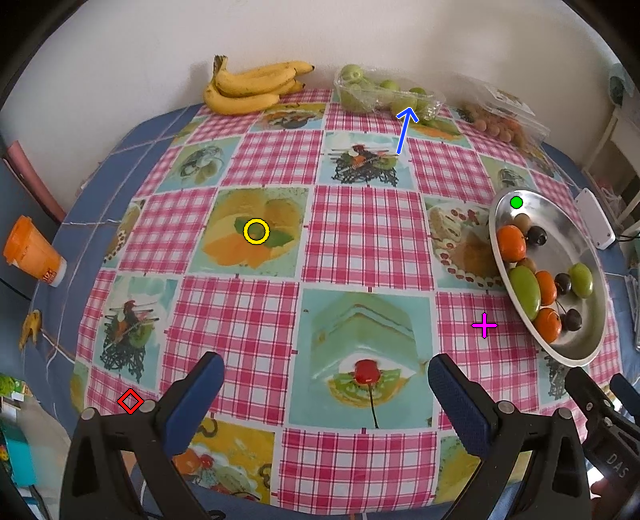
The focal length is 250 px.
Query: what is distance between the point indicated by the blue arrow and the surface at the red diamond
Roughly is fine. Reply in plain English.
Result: The estimated distance from the surface at the red diamond to the point indicated by the blue arrow is 0.54 meters.
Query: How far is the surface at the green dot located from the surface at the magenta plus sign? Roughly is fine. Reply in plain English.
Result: The 3D distance between the surface at the green dot and the surface at the magenta plus sign comes to 0.18 meters.
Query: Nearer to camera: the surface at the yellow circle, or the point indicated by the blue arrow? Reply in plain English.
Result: The surface at the yellow circle and the point indicated by the blue arrow differ in depth, and the closer of them is the surface at the yellow circle.
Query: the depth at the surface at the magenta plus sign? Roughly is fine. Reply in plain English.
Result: From where the picture was taken, the surface at the magenta plus sign is about 0.19 meters away.
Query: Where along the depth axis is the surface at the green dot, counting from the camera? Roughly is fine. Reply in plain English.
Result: The camera's distance to the surface at the green dot comes out to 0.24 meters.
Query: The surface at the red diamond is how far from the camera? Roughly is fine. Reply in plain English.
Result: The surface at the red diamond appears at a camera distance of 0.17 meters.
